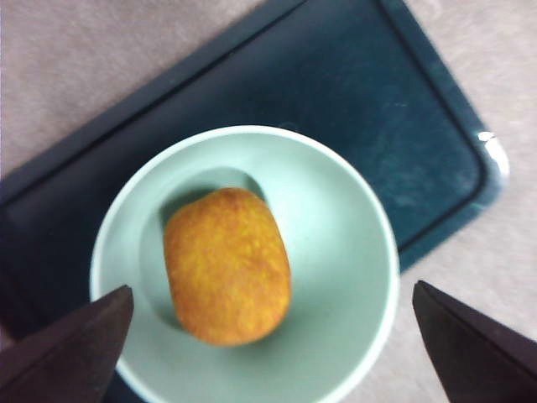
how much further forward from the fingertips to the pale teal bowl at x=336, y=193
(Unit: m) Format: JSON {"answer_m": 0.063}
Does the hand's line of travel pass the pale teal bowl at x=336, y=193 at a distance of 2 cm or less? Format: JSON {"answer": false}
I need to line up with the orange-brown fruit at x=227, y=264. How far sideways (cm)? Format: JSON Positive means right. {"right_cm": -2.1}
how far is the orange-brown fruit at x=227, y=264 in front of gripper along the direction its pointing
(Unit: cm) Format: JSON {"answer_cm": 3.6}
